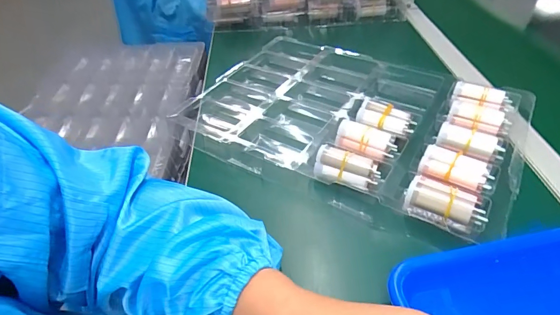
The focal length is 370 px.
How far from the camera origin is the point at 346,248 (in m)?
0.40

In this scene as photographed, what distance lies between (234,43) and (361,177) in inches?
20.41

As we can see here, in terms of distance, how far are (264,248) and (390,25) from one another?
2.191 ft

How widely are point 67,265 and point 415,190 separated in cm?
31.1

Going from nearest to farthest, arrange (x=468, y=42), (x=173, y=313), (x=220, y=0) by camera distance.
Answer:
(x=173, y=313) < (x=220, y=0) < (x=468, y=42)

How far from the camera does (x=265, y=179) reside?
17.23 inches

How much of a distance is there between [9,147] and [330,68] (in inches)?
18.45

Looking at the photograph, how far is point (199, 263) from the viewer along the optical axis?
10.25 inches

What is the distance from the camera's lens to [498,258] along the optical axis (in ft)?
1.04

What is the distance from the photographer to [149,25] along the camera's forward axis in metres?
1.51

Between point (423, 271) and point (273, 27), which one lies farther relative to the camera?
point (273, 27)

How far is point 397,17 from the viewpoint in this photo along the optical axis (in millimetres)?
778

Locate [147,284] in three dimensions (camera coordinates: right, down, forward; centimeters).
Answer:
(-9.4, 8.9, 26.0)

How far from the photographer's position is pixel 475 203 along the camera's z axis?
1.152ft

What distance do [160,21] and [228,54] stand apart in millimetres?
783

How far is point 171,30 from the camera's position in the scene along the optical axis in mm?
1471

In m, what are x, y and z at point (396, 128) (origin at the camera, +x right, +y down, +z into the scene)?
(0.145, -0.035, 0.456)

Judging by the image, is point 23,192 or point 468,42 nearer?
point 23,192

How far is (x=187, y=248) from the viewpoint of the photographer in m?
0.27

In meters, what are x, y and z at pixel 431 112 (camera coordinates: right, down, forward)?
(0.204, -0.061, 0.496)

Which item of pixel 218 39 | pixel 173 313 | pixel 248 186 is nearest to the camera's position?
pixel 173 313

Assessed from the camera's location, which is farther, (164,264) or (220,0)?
(220,0)

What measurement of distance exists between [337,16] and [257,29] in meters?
0.17
